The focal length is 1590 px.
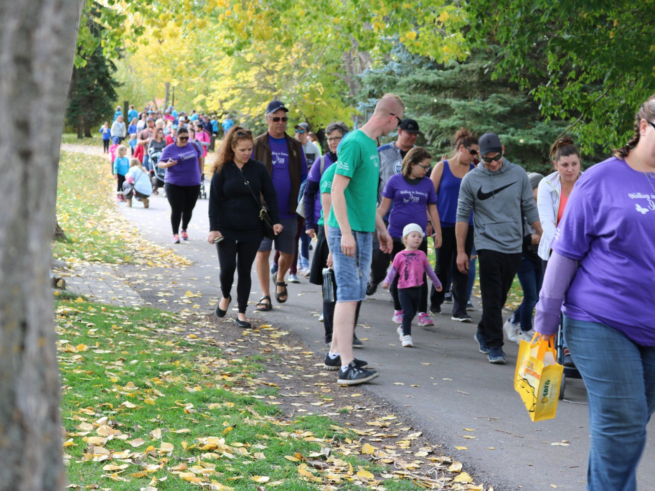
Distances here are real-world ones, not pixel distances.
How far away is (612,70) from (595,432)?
13.7 metres

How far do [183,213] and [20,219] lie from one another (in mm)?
27122

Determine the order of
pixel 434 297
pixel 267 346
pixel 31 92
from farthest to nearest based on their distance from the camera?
1. pixel 434 297
2. pixel 267 346
3. pixel 31 92

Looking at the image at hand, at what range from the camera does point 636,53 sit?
1915 centimetres

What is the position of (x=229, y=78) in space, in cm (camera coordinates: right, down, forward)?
(-421, -719, 6818)

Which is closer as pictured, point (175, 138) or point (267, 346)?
point (267, 346)

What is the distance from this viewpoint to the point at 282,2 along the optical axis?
28.0 meters

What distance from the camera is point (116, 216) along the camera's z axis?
132ft

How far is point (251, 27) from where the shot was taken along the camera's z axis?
98.1 feet

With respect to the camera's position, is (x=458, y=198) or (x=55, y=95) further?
(x=458, y=198)

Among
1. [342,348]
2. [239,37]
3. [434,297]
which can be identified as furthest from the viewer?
[239,37]

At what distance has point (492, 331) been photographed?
50.6 ft

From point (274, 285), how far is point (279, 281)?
3397 millimetres

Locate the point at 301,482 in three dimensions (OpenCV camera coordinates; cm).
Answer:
(-14, 133, 887)

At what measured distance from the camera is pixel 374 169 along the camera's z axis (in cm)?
1355

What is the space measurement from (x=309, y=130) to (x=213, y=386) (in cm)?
1747

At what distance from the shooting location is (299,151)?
65.7ft

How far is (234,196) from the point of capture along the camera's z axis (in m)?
17.4

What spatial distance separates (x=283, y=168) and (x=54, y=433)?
53.0 feet

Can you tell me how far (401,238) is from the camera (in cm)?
1900

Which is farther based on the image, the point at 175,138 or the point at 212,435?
the point at 175,138

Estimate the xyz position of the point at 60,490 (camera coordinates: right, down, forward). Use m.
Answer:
(-0.64, 0.59, 3.81)

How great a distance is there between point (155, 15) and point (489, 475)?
770 inches
